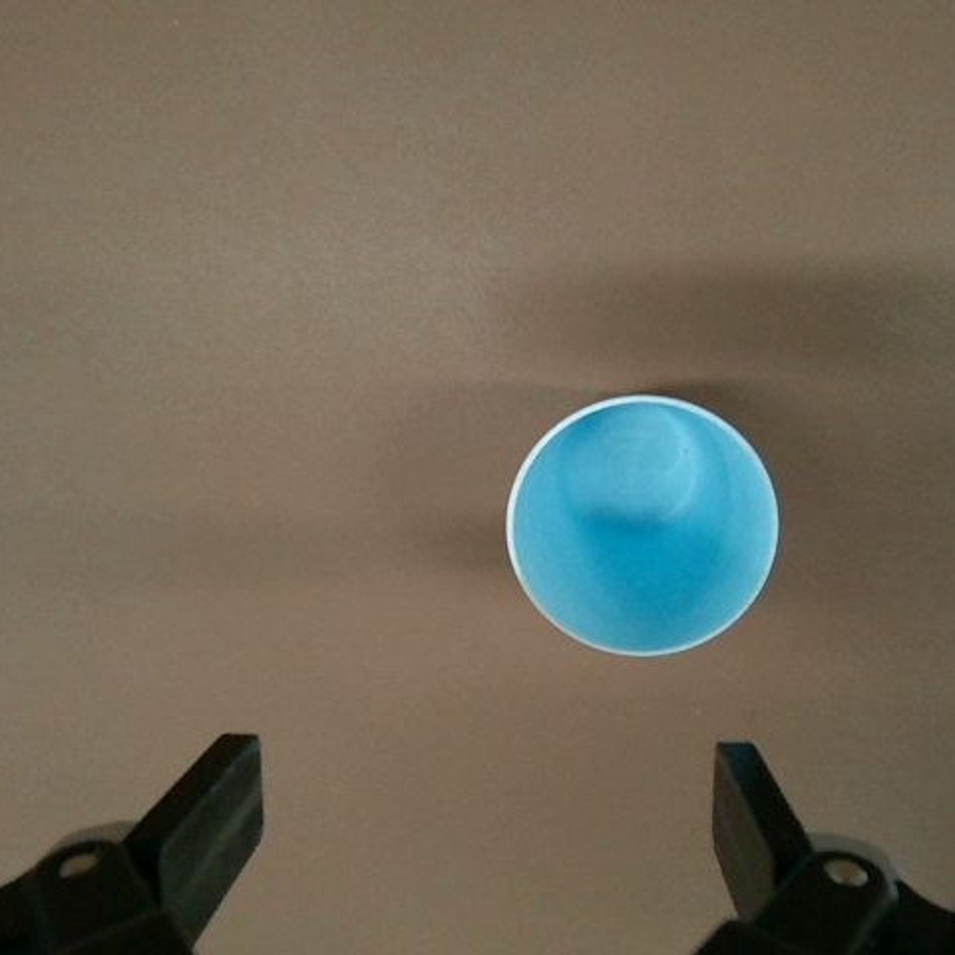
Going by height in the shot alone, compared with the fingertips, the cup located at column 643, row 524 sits higher.
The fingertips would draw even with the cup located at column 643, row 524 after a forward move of 140 millimetres.
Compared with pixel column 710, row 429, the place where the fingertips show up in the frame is lower.
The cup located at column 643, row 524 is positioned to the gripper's right.
